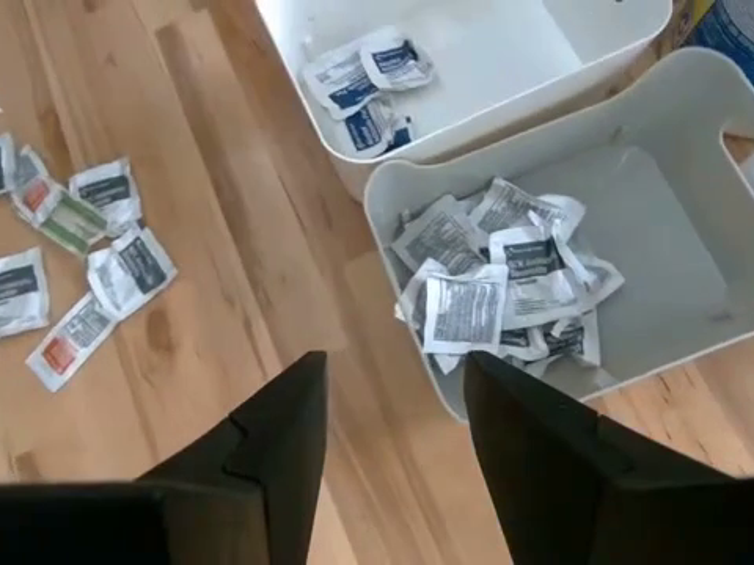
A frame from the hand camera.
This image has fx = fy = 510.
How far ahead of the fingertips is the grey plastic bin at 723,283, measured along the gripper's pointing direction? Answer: around 177 mm
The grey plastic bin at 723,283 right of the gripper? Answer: yes
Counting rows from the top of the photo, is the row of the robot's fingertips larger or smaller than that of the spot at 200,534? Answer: smaller
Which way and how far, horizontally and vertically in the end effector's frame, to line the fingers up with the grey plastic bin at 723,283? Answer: 202 mm right and 47 mm down
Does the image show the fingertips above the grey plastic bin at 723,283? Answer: no
